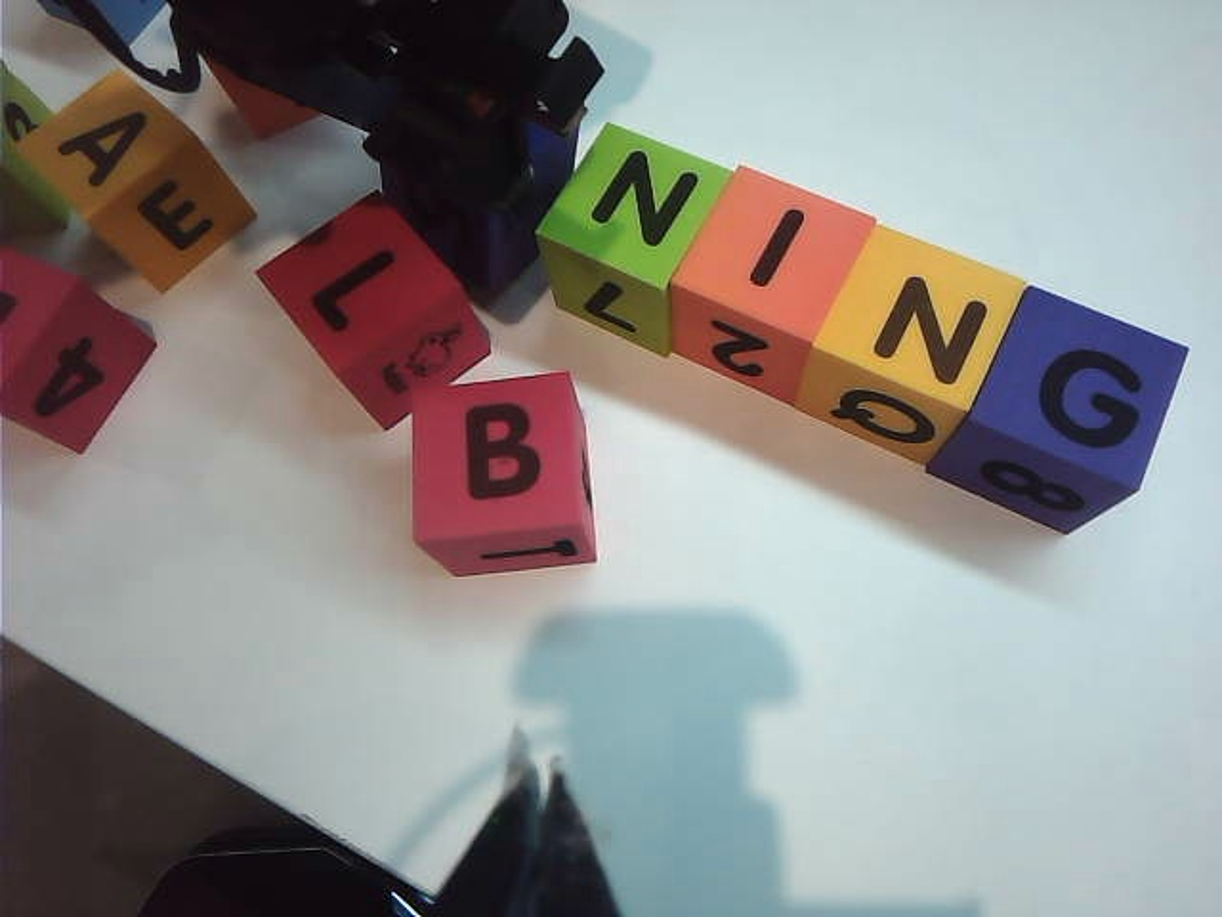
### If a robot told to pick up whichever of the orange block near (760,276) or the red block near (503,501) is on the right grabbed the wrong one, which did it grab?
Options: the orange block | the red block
the red block

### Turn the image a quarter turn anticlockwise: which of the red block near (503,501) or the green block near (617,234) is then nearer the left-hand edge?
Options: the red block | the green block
the green block

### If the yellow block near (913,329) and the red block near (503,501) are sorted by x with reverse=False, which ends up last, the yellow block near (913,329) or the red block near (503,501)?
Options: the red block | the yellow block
the yellow block

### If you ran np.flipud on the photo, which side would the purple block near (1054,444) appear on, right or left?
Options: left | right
right

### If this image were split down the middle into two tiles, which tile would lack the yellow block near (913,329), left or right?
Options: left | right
left

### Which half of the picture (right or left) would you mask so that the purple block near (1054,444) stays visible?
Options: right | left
left

